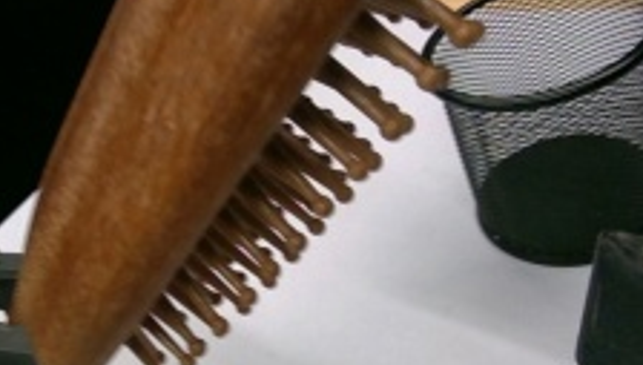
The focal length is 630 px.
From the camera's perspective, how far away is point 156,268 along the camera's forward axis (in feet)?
0.31

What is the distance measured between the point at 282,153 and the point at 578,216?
212 millimetres

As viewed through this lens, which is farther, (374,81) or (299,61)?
(374,81)

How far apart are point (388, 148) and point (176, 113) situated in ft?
1.07

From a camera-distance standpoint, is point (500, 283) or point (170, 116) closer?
point (170, 116)

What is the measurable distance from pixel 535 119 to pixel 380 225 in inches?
5.17

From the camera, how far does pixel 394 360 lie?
0.29 meters

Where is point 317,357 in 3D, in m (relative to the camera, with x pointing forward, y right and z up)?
(0.307, -0.003, -0.086)

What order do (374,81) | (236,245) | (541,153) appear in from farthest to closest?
1. (374,81)
2. (541,153)
3. (236,245)

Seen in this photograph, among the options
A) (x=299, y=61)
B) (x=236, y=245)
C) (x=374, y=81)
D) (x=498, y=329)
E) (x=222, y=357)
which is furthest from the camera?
(x=374, y=81)

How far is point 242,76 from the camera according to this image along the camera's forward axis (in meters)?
0.08

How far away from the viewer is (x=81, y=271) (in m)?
0.10

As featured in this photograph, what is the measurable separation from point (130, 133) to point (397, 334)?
23.6cm

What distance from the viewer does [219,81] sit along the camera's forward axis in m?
0.08

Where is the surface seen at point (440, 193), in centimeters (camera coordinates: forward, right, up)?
(35.9, 6.3, -0.7)

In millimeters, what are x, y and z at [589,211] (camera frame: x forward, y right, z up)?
(277, 108, -12)

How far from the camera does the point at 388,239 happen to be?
348mm

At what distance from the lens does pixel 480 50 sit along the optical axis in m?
0.30

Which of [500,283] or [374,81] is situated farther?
[374,81]

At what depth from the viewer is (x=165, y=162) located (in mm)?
86

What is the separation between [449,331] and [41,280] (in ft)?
0.73

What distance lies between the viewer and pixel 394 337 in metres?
0.30
